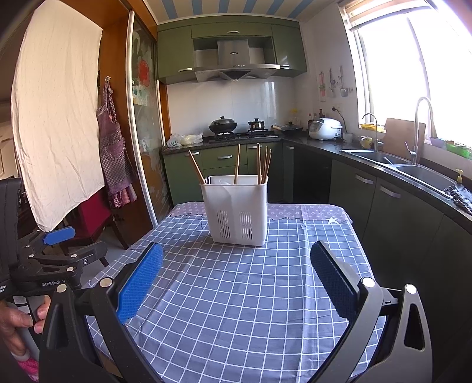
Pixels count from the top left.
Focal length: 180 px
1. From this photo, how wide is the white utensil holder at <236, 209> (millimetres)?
138 millimetres.
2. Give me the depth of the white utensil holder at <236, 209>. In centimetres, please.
38.9 centimetres.
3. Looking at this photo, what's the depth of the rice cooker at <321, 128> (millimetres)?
1451 millimetres.
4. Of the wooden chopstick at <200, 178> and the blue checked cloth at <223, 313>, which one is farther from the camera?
The wooden chopstick.
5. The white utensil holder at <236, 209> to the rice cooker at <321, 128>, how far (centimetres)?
147.4 centimetres.
